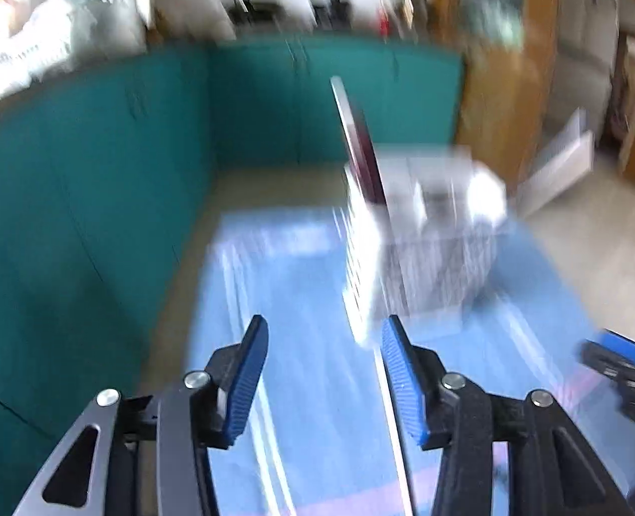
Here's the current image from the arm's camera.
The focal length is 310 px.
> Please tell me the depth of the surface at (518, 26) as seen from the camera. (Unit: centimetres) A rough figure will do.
78
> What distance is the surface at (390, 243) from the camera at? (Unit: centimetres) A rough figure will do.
23
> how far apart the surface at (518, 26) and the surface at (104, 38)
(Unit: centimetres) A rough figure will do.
146
